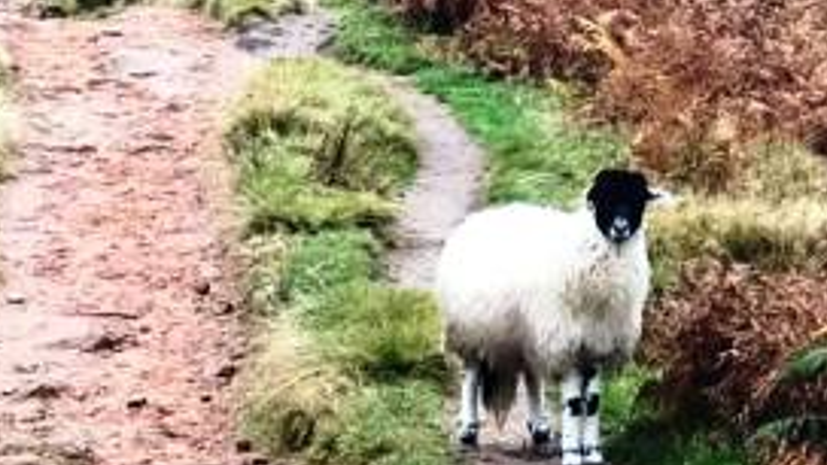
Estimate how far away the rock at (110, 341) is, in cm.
1421.9
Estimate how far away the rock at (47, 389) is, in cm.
1319.5
